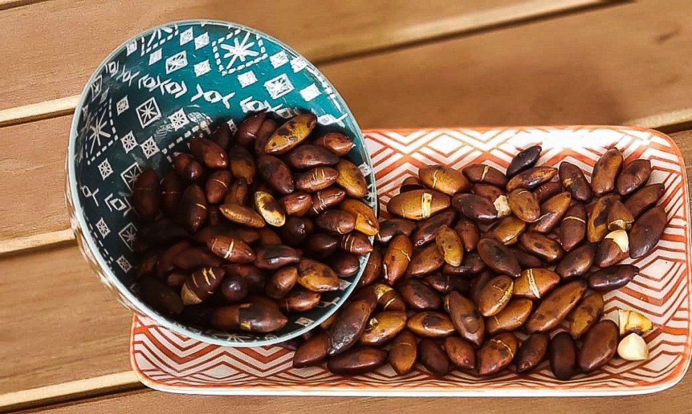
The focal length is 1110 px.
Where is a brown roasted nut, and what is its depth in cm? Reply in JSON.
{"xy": [248, 318], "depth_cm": 48.3}
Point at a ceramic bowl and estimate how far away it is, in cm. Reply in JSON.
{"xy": [163, 125], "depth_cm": 52.8}
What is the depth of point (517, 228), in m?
0.531
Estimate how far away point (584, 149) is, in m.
0.559
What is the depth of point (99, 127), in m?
0.492
